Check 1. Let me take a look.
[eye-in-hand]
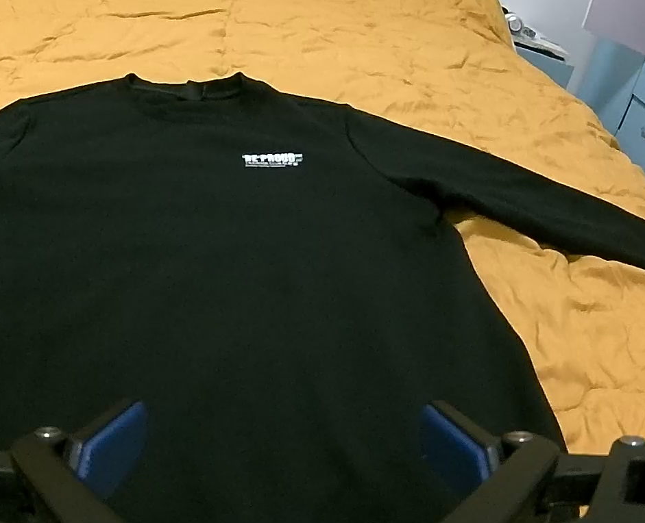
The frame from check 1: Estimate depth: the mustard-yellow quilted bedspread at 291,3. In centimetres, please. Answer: 126.6
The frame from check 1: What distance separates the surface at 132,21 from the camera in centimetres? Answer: 99.5
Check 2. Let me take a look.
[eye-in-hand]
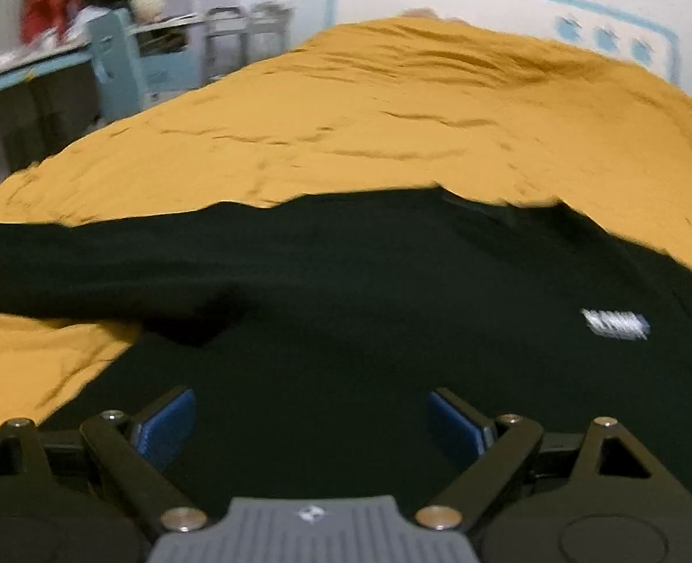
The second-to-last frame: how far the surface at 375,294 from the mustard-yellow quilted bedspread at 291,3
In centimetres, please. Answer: 114.5
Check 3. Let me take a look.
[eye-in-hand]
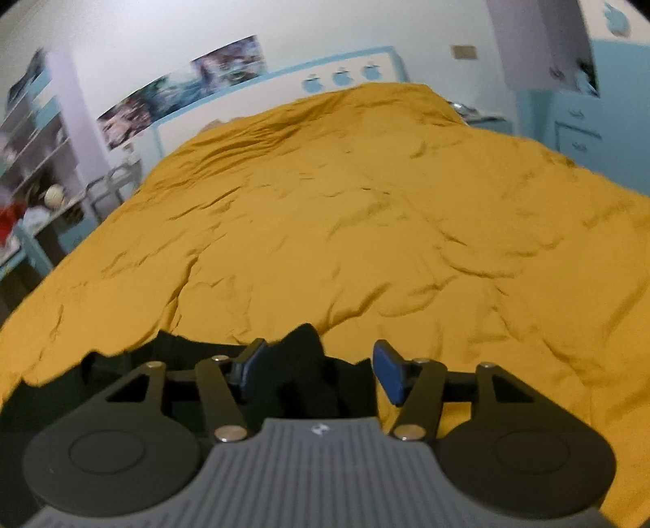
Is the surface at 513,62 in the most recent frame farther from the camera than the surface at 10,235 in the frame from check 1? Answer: yes
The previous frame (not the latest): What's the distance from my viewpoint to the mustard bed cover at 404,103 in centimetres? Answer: 105.5
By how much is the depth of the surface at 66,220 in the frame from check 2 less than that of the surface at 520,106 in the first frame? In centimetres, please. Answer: 42.7
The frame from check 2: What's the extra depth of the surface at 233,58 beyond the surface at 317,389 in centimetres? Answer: 160.8
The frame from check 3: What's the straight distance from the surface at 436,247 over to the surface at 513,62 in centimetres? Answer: 148.0
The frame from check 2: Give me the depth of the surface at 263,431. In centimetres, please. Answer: 22.3
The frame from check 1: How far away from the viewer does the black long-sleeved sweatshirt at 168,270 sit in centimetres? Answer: 36.7
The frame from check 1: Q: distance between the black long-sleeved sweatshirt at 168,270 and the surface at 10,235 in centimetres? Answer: 14.8
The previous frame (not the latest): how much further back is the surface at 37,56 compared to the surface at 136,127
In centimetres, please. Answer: 76.5
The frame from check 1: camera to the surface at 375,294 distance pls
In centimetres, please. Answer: 38.0
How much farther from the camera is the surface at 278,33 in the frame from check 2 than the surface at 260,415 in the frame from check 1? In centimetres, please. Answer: 153.0
